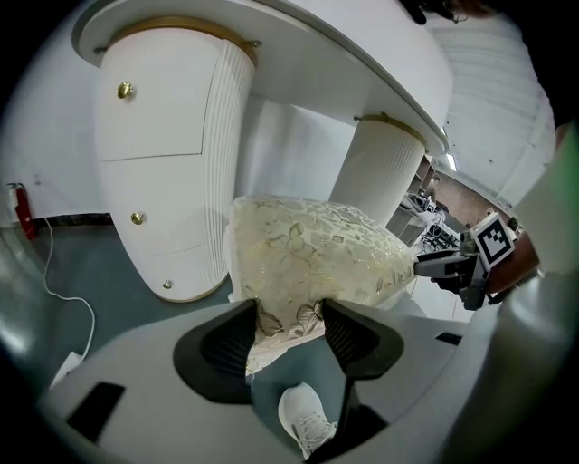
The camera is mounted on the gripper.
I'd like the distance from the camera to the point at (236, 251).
109 mm.
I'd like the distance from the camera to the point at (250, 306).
80 mm.
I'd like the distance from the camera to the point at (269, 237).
117 mm.
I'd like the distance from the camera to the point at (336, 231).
137 mm.
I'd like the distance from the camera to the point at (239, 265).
104 mm.
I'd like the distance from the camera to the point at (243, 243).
112 mm.
